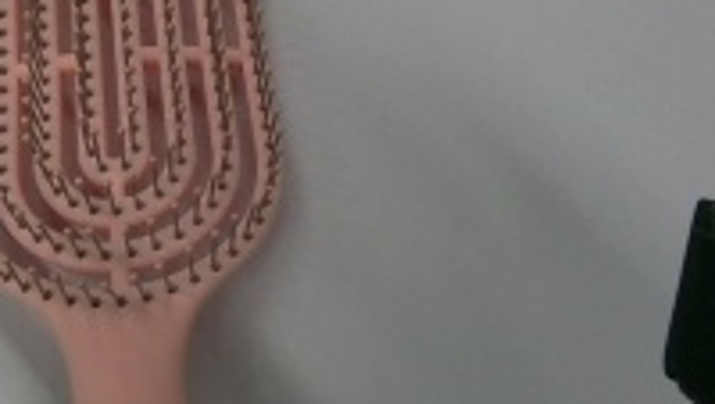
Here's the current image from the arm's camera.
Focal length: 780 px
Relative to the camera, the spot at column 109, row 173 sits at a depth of 154 mm.
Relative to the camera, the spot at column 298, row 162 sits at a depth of 178 mm.
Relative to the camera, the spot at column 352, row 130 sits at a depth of 183 mm.
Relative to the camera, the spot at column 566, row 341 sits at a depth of 176 mm.
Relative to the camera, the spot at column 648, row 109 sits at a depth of 198 mm.
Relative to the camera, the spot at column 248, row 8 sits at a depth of 183 mm.
